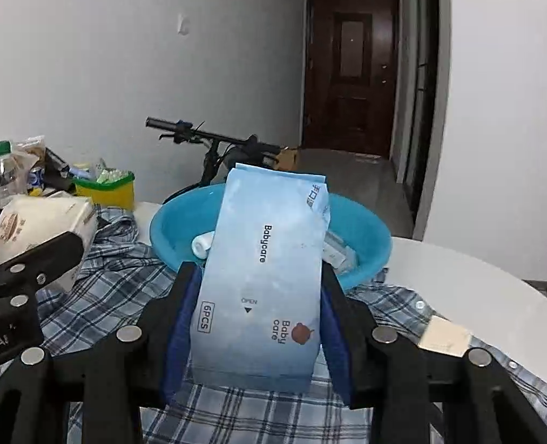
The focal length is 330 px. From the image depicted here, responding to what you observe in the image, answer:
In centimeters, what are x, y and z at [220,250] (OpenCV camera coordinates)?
(-1.7, 0.9, 10.9)

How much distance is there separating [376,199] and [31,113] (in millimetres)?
2686

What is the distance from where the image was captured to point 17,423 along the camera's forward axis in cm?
4.2

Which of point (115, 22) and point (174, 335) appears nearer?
point (174, 335)

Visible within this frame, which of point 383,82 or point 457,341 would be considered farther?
point 383,82

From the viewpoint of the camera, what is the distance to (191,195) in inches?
21.64

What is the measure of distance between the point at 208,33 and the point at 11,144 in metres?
1.30

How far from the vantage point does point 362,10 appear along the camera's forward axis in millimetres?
3433

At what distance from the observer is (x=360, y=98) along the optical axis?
3.95 meters

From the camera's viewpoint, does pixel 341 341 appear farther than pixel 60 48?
No

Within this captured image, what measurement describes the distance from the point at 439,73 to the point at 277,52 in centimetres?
172.2

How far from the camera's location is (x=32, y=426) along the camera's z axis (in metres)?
0.04

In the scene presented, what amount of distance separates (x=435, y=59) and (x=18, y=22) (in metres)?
2.50

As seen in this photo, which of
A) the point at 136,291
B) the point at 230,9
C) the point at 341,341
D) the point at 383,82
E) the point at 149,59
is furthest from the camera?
the point at 383,82

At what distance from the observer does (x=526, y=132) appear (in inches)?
50.30

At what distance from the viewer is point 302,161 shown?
385.0 cm

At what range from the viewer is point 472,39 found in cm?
119.0

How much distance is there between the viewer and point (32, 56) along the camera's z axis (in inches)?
25.33

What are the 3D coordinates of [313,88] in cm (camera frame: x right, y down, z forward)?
(54.7, -173.1, 406.2)

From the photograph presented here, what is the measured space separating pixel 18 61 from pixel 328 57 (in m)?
3.90

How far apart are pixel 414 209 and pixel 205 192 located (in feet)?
7.82

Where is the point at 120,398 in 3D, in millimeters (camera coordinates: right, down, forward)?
(-29, 36, 54)

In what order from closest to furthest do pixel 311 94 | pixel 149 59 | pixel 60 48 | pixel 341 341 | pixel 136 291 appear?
pixel 341 341 → pixel 136 291 → pixel 60 48 → pixel 149 59 → pixel 311 94
